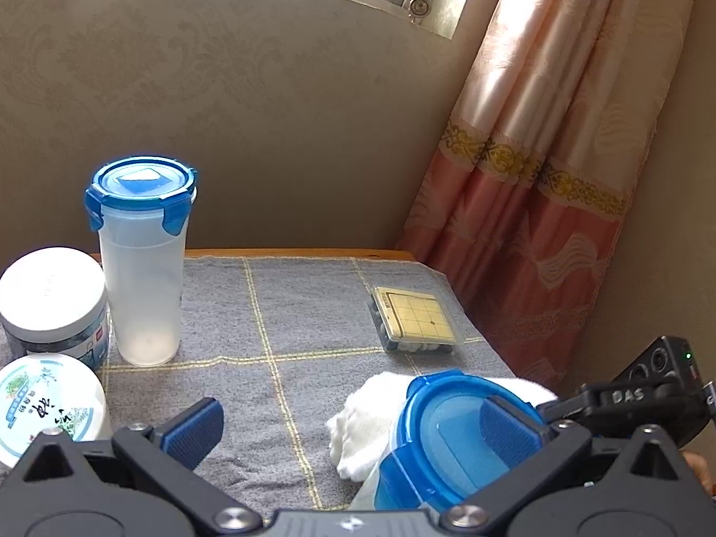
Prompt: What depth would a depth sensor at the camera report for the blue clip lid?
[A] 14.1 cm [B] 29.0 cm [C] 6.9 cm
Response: [A] 14.1 cm

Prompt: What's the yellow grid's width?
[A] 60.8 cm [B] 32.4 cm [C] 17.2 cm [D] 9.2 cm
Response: [D] 9.2 cm

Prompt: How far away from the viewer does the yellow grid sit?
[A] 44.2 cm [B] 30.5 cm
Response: [A] 44.2 cm

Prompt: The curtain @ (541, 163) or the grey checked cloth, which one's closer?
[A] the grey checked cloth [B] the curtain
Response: [A] the grey checked cloth

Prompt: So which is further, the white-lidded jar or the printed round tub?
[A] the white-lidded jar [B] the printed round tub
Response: [A] the white-lidded jar

